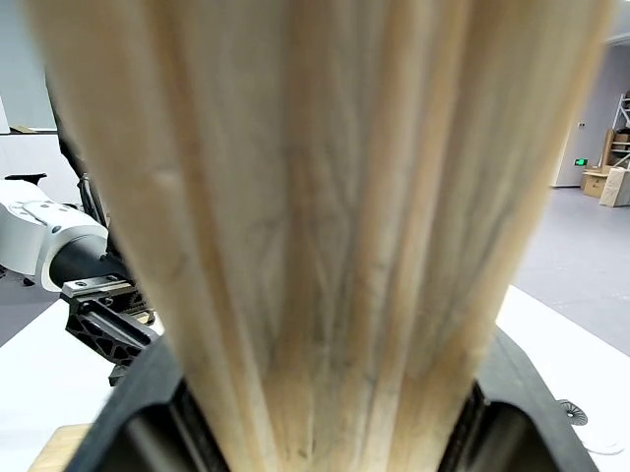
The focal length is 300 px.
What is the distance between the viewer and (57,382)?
310 mm

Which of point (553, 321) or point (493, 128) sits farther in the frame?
point (553, 321)

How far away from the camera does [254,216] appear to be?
0.161ft

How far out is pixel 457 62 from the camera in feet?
0.140

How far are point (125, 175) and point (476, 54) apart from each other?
54 millimetres

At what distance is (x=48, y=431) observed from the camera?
25.5 cm

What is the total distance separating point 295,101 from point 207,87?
0.013 metres

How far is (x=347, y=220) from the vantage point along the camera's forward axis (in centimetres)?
5.0

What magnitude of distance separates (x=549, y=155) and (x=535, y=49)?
0.015 meters

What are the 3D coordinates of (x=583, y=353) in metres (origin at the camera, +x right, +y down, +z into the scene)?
(0.298, 0.118, 0.343)

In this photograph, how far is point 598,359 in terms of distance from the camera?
1.088 ft

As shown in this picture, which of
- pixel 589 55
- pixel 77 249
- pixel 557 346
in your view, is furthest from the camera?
pixel 557 346

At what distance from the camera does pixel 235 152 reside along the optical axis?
4.6 centimetres

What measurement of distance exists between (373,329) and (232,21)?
5.3 cm

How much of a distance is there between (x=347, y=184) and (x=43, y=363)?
0.453m

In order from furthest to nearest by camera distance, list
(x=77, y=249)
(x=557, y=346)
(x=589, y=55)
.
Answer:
(x=557, y=346), (x=77, y=249), (x=589, y=55)

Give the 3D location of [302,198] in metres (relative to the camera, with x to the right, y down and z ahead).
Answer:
(-0.003, -0.009, 0.048)

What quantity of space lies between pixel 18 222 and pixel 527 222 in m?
0.325

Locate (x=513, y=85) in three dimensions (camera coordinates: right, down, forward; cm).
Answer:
(2.7, -2.4, 4.3)

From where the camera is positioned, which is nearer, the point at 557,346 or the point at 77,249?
the point at 77,249

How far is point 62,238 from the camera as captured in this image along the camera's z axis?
23.3 cm

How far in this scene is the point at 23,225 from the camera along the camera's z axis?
0.753ft

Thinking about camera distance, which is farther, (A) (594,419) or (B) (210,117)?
(A) (594,419)
